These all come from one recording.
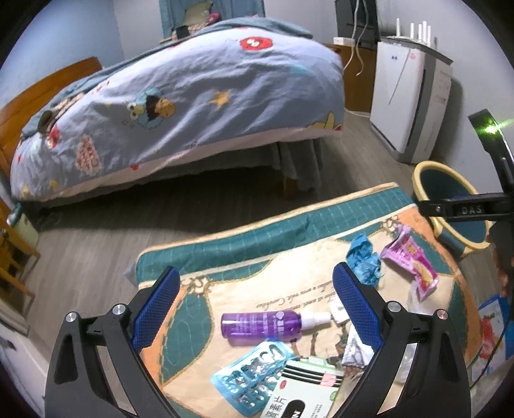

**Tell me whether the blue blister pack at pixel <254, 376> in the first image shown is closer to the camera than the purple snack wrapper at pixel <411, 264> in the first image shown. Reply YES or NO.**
YES

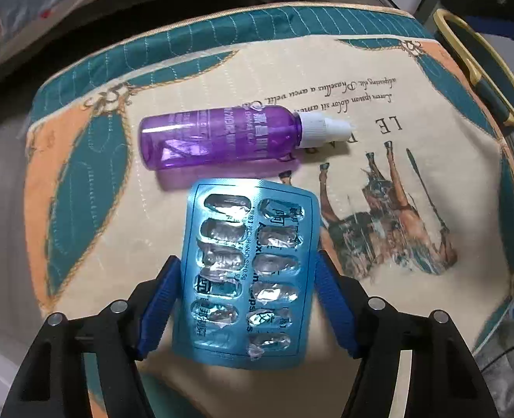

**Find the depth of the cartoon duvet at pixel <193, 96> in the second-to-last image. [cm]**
About 39.3 centimetres from the camera.

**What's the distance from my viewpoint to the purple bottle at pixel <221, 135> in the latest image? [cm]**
Looks like 11.8 centimetres.

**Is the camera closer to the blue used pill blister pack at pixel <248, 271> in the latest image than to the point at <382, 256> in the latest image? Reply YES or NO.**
YES

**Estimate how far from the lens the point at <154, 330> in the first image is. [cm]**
I'd say 7.1 centimetres.

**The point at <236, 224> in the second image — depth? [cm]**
11.4 centimetres from the camera.

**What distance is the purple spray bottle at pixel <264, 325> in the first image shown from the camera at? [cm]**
The purple spray bottle at pixel <264, 325> in the first image shown sits about 19.1 centimetres away.

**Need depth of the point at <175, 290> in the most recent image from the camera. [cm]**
It's roughly 10.3 centimetres from the lens.

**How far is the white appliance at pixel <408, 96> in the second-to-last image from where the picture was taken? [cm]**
Roughly 55.0 centimetres from the viewpoint.

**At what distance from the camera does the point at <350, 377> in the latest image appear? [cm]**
Approximately 11.5 centimetres.

